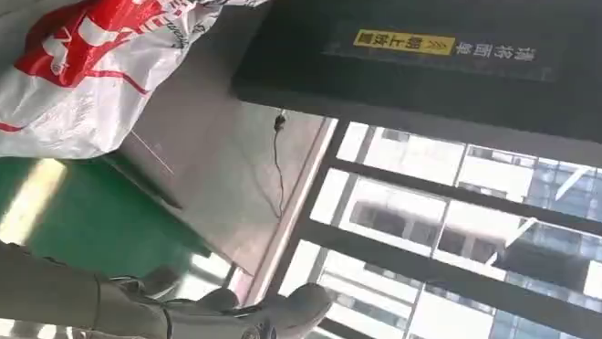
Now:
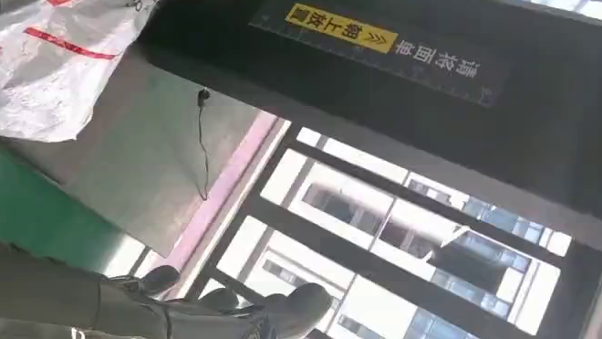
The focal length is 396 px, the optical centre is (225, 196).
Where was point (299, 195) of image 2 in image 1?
[346, 214]
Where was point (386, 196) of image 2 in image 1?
[437, 201]
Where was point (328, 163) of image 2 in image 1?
[371, 176]
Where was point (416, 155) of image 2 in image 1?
[494, 133]
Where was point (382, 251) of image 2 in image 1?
[444, 257]
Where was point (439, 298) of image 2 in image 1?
[518, 298]
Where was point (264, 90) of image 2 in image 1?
[347, 102]
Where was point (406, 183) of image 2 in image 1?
[456, 184]
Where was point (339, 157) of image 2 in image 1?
[381, 168]
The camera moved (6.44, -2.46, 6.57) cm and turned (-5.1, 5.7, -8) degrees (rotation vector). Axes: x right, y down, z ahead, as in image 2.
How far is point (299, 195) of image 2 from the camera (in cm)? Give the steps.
In image 1: (346, 214)
Lens distortion: small
Without the rotation = (346, 214) rotated by (5.1, -5.7, 8) degrees = (303, 192)
Shift in x = 303 - 299 = 4 px, too small to triangulate
Depth by eye: about 316.9 cm
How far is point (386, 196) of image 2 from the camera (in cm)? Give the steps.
In image 1: (437, 201)
Lens distortion: small
Without the rotation = (437, 201) rotated by (5.1, -5.7, 8) degrees = (389, 192)
Shift in y = 192 - 196 = -4 px, too small to triangulate
Depth by eye: about 305.2 cm
